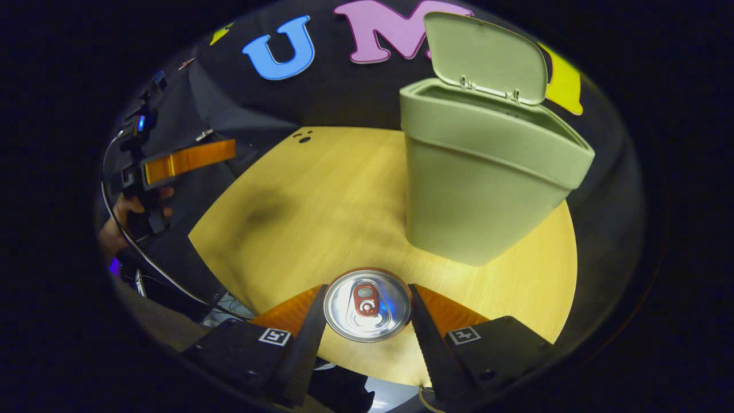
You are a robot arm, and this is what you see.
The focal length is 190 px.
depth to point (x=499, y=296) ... 179 millimetres
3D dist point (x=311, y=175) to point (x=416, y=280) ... 331 millimetres
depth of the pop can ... 93 millimetres
